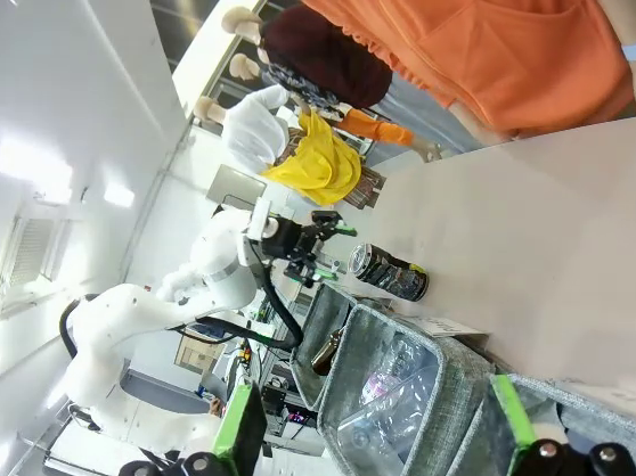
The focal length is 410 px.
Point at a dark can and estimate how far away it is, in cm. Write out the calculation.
Pixel: (373, 264)
Edges: (351, 255), (425, 289)
Span in pixels = √((425 - 351)² + (289 - 255)²) = 81 px
Real span ≈ 13.4 cm
Distance from the camera = focal length × real span / span in pixels = 410 × 13.4 / 81 = 67.8 cm
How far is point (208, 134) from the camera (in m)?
5.286
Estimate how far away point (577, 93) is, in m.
0.421
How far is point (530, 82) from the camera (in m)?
0.447
